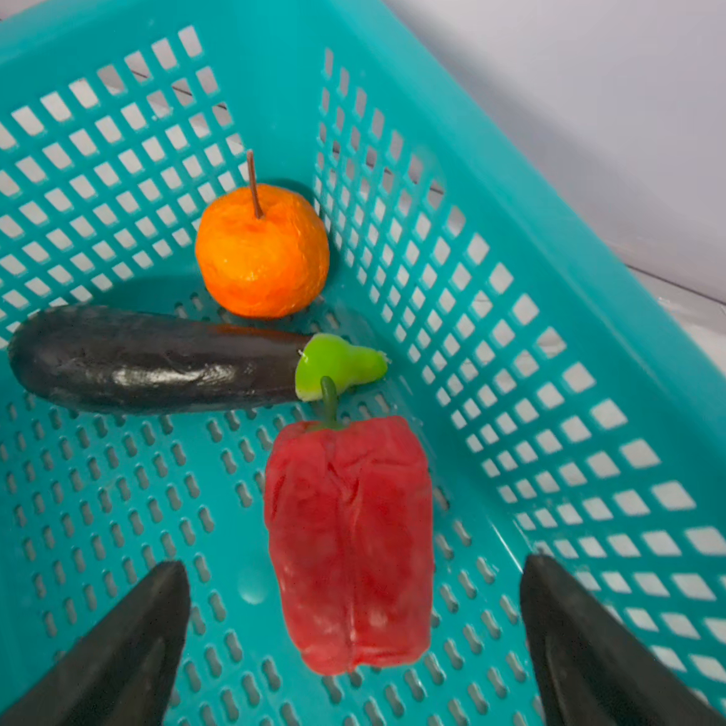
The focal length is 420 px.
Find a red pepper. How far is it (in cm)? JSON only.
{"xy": [346, 477], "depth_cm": 13.2}
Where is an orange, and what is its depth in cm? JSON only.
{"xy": [263, 258], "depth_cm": 17.4}
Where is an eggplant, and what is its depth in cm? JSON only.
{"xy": [104, 359], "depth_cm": 16.9}
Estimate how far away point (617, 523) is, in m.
0.119
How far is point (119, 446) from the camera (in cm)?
19.5
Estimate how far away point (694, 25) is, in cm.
13.2
